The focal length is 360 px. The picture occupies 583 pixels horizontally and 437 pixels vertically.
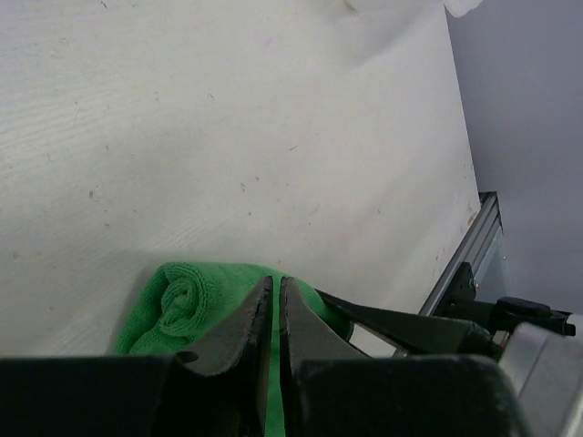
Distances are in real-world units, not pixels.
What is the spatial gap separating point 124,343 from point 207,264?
64 millimetres

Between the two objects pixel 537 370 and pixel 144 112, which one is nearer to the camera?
pixel 537 370

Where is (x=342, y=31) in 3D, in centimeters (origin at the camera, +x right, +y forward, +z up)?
(4.5, 34.5, 18.6)

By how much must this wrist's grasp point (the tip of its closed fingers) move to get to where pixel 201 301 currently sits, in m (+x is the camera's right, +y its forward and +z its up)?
(-0.040, 0.031, -0.016)

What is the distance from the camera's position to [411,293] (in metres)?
0.45

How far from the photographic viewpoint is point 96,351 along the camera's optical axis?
191mm

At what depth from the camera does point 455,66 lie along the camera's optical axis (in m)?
0.60

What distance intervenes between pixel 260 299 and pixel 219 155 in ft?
0.51

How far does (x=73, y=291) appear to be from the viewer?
7.20 inches

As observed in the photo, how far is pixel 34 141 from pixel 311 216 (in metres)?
0.20

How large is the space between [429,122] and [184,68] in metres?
0.36

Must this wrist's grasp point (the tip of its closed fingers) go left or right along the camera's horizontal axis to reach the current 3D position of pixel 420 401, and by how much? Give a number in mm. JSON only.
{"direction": "right", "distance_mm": 19}

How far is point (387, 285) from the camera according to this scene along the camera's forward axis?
41.0 cm

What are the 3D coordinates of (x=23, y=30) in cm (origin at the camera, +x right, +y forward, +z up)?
(-13.0, 16.7, 9.1)

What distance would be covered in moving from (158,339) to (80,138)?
4.52 inches

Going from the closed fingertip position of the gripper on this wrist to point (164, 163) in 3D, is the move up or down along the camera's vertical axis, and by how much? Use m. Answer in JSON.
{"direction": "up", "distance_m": 0.060}

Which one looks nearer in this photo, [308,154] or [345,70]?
[308,154]

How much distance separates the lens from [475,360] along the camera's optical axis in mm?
34

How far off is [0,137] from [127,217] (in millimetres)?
67

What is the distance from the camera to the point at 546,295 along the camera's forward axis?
0.73 metres

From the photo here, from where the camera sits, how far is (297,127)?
30.1 centimetres

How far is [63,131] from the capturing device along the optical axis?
17.9 cm

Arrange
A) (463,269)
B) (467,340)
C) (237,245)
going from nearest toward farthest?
(467,340) → (237,245) → (463,269)

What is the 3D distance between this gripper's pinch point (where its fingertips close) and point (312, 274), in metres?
0.17

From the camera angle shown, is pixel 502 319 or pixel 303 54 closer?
pixel 303 54

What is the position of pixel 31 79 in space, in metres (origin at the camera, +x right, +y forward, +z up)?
(-0.129, 0.170, 0.069)

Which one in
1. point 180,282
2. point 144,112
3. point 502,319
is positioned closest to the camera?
point 180,282
